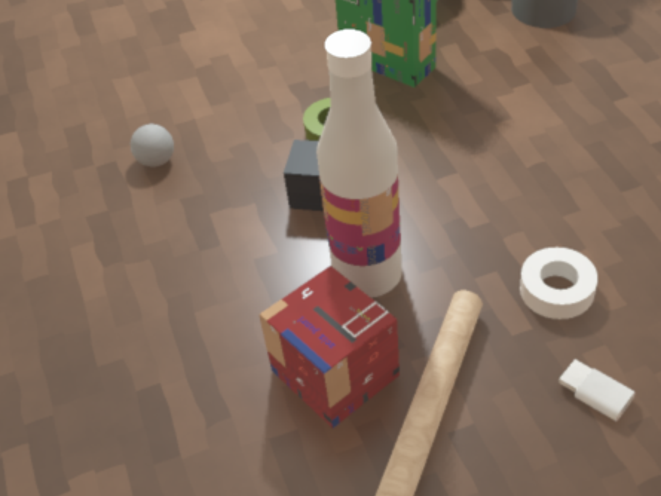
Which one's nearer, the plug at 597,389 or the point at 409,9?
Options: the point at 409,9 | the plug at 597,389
the plug at 597,389

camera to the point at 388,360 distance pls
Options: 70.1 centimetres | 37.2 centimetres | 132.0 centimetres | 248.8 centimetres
70.1 centimetres

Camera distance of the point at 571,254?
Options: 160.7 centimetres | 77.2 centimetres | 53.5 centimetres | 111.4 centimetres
77.2 centimetres

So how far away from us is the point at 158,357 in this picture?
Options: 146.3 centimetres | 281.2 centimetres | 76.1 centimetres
76.1 centimetres

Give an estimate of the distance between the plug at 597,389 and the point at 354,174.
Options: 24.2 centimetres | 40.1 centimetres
24.2 centimetres

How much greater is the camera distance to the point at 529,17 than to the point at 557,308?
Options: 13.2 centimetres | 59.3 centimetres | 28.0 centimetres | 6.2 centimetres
28.0 centimetres

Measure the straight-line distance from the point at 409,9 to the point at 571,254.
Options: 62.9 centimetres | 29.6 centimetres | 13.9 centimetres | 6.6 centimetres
29.6 centimetres

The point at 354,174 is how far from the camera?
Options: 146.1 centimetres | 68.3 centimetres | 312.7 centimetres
68.3 centimetres

